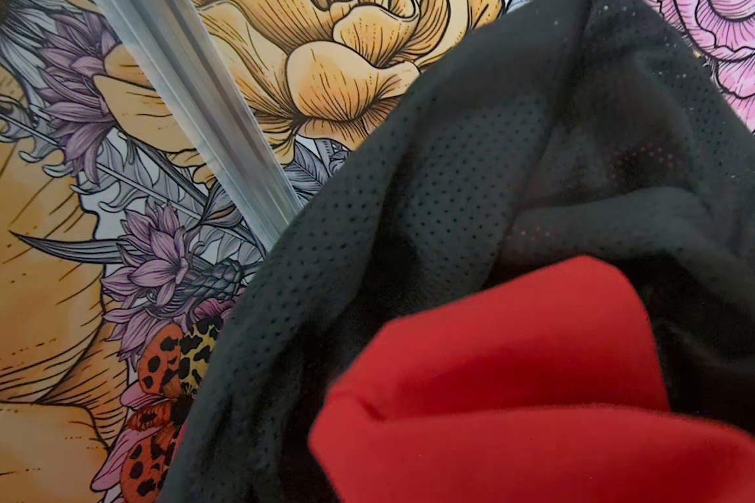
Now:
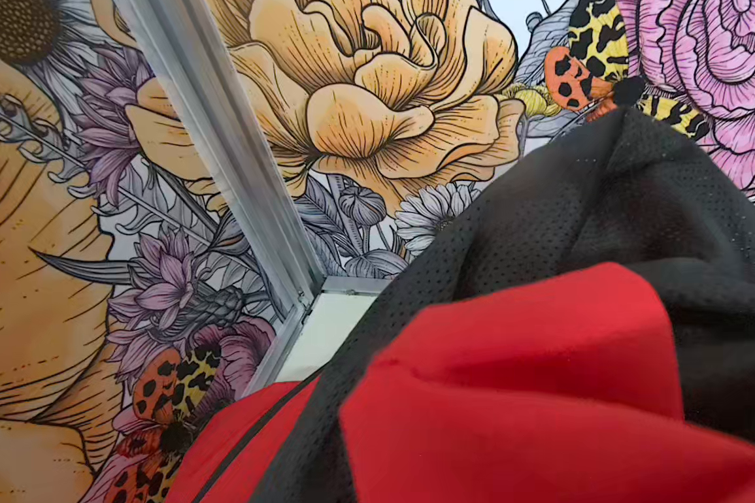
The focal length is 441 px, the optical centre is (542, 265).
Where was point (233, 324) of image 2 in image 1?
[233, 297]
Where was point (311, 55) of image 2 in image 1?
[284, 10]
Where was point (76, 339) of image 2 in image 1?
[72, 320]
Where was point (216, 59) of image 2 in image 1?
[184, 20]
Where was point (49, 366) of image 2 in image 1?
[48, 349]
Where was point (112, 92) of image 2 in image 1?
[76, 62]
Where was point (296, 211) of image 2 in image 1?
[286, 178]
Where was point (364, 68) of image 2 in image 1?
[342, 22]
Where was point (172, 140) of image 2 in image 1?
[148, 110]
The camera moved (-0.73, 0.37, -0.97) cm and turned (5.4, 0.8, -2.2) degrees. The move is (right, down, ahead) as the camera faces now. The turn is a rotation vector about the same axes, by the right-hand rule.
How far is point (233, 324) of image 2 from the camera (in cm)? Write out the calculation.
Same point in image 1: (233, 297)
Lens distortion: small
Without the rotation = (233, 297) rotated by (-5.4, -0.8, 2.2) degrees = (219, 327)
Disparity in x = 219 - 233 = -14 px
Pixels from centre = 219 - 542 = -323 px
Depth = (focal length * move right - pixels from centre * move ahead) / disparity = (441 * (-0.73) - (-323) * (-0.97)) / (-14) = (-321.93 - 313.31) / (-14) = -635.24 / (-14) = 45.4 cm
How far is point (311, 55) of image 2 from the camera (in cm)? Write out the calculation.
Same point in image 1: (284, 10)
Lens distortion: small, but non-square pixels can throw off triangulation
Depth by eye: about 38.2 cm
